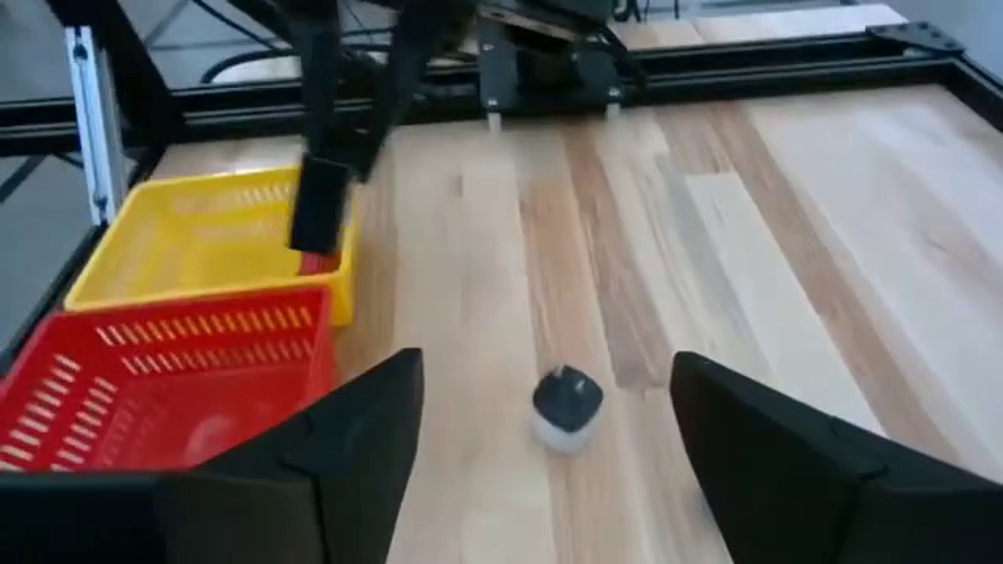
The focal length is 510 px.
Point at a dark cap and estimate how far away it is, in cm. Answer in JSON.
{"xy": [566, 403], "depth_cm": 24.2}
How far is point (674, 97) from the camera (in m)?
0.471
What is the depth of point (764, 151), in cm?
42.0
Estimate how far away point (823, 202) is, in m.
0.376
